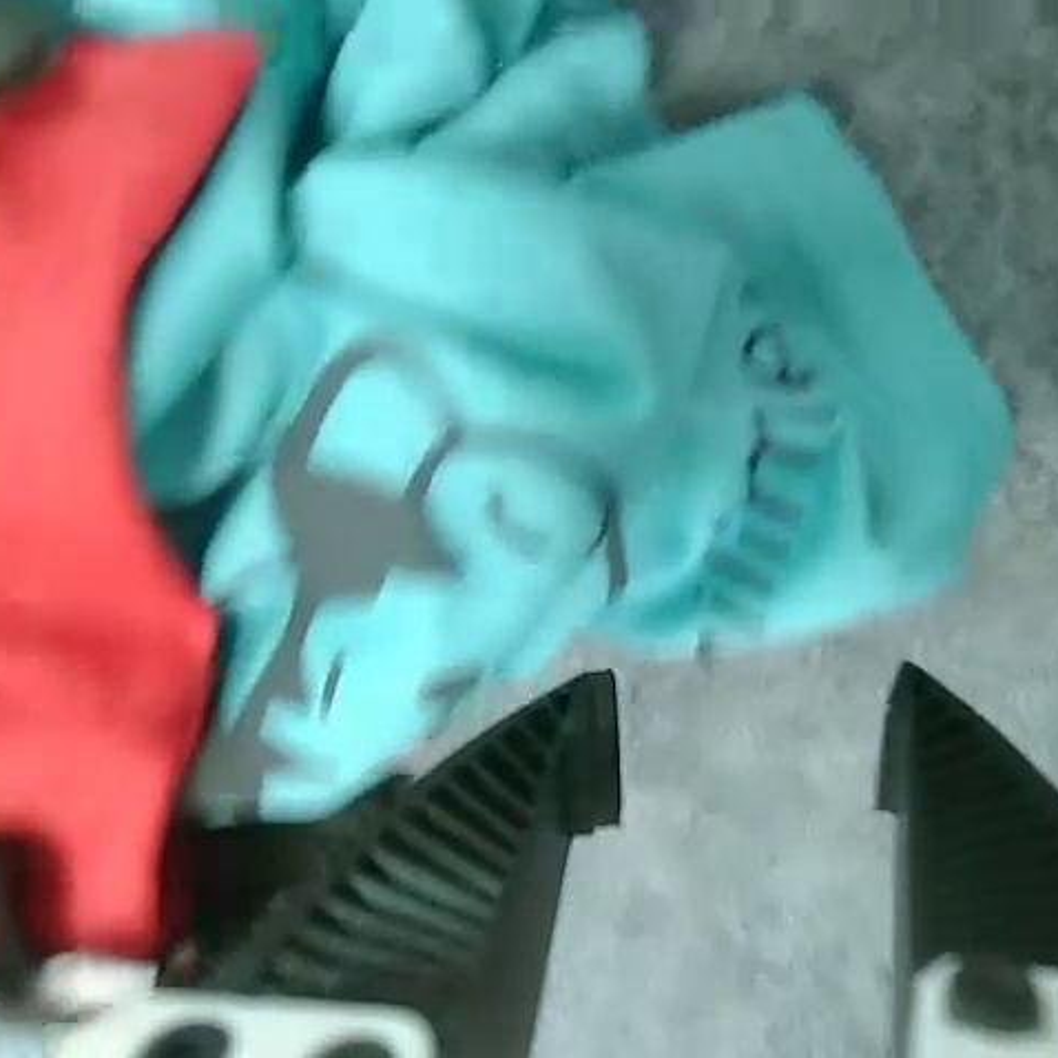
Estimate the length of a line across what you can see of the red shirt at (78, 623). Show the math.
True size ≈ 13.3 cm
Edges: (55, 953), (119, 41)
Size in the image = √((119 − 55)² + (953 − 41)²) = 914 px
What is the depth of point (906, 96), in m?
0.160
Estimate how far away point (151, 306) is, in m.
0.121
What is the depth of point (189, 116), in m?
0.121
